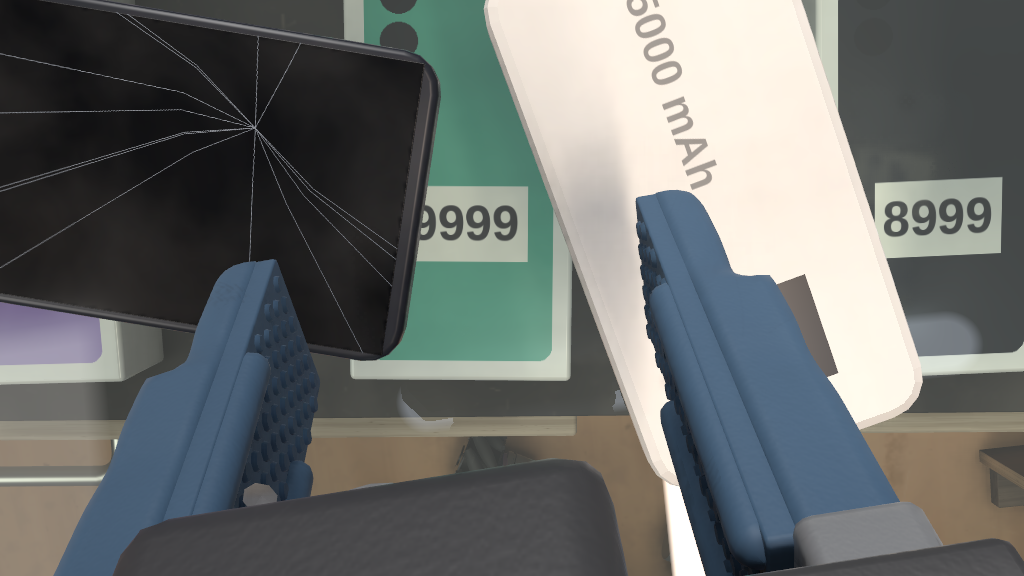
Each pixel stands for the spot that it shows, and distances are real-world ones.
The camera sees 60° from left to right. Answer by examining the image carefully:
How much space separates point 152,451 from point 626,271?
0.114m

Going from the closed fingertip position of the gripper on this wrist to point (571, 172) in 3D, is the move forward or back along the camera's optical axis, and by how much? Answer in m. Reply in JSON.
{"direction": "forward", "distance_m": 0.037}

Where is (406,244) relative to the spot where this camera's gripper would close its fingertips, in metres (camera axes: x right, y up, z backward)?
(-0.017, 0.011, -0.047)

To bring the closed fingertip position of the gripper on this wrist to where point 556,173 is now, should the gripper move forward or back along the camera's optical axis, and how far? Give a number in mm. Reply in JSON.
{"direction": "forward", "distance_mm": 37}

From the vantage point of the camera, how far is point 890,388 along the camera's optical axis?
0.658 feet

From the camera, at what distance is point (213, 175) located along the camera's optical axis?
8.02 inches

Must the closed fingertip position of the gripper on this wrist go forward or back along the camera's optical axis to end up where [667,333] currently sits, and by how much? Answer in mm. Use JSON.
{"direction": "back", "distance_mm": 40}

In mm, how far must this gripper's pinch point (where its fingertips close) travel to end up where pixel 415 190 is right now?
53

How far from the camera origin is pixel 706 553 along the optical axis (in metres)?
0.115

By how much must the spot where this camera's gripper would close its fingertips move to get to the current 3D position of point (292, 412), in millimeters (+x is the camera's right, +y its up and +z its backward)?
(-29, -20, 12)

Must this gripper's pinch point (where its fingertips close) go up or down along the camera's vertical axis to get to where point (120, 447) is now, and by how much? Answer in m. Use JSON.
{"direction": "down", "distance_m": 0.020}

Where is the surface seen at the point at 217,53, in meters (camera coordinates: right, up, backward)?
(-0.066, 0.053, -0.200)

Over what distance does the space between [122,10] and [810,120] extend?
0.155 metres

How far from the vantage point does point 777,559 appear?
88 mm

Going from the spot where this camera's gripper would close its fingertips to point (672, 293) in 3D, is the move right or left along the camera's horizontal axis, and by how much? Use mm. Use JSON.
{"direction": "right", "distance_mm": 30}

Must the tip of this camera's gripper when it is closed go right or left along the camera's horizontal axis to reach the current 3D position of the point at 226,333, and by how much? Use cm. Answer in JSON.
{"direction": "left", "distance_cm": 3.5}

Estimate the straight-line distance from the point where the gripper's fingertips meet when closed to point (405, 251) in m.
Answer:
0.051

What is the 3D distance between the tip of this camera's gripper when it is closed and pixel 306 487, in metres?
0.044

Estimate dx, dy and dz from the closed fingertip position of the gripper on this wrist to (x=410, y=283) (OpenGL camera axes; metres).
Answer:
(-0.016, 0.002, -0.050)

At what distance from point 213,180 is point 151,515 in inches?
4.60
